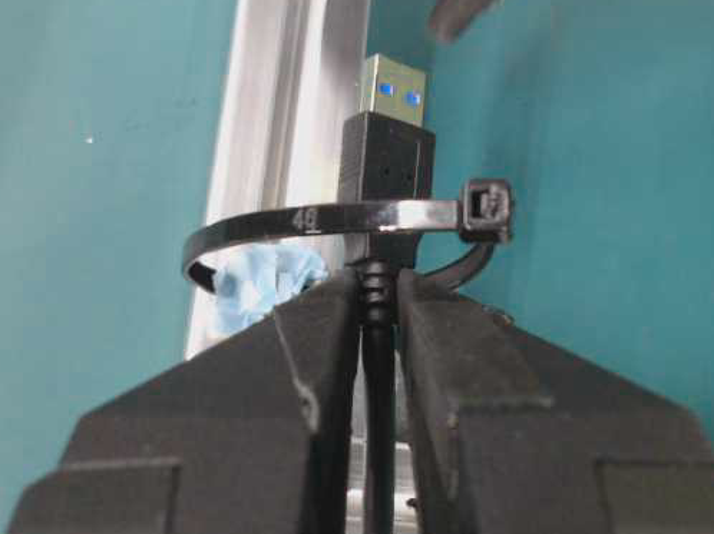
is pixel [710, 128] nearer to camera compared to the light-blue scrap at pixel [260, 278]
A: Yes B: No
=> B
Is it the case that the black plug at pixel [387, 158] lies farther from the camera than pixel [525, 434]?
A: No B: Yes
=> B
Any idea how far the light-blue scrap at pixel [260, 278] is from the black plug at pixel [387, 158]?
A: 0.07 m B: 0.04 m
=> B
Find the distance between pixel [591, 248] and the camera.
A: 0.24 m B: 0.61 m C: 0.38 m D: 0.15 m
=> A
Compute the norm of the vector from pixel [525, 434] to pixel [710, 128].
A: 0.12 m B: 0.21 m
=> B
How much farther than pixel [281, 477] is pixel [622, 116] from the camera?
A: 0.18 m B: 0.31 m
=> A
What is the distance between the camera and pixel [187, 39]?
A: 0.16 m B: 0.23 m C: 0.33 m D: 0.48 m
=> B
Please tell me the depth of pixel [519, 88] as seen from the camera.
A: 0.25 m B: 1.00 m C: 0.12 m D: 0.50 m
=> A
